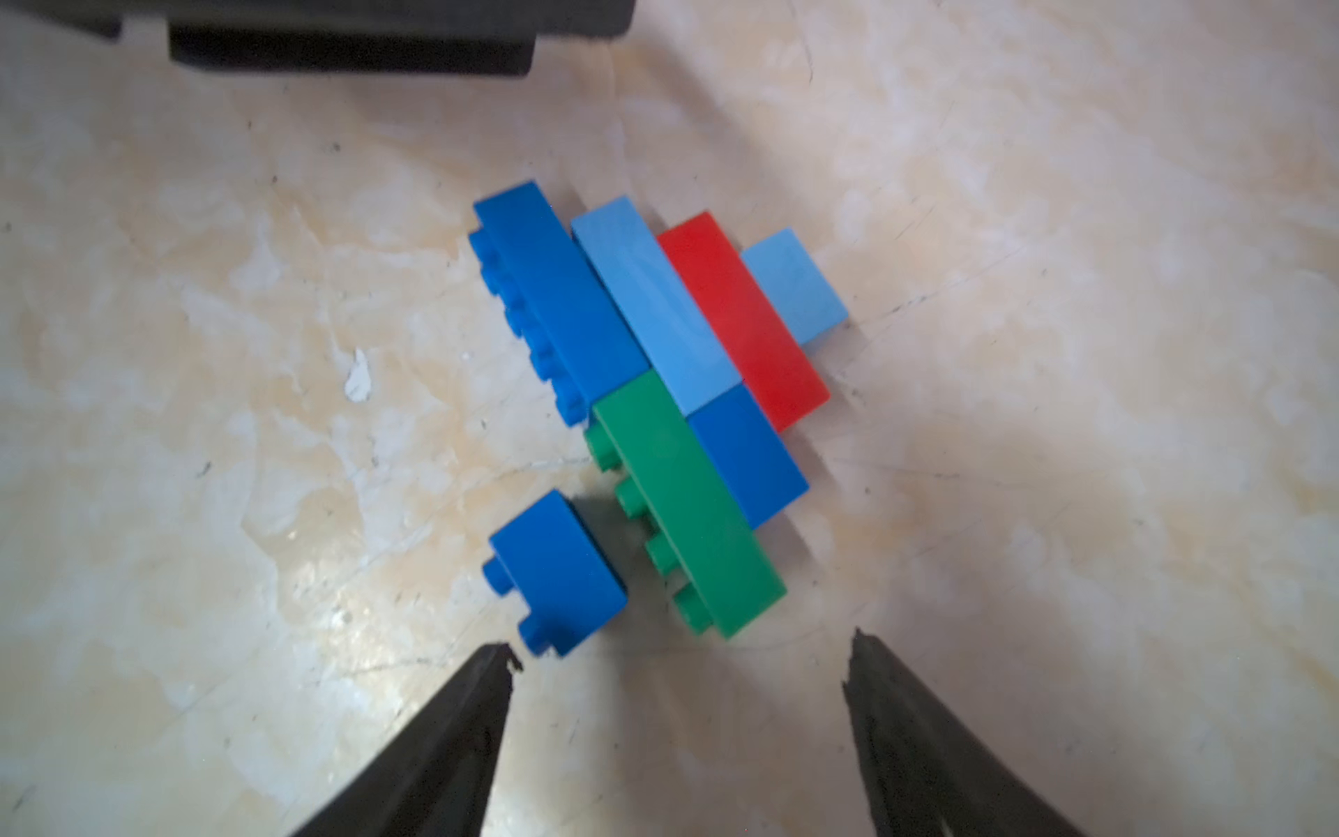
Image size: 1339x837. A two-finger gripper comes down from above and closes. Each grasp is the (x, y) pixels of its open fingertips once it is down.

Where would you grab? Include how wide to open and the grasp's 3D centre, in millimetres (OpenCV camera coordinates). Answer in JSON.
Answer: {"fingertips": [[513, 502], [615, 650]], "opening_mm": 49, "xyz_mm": [-32, 43, 134]}

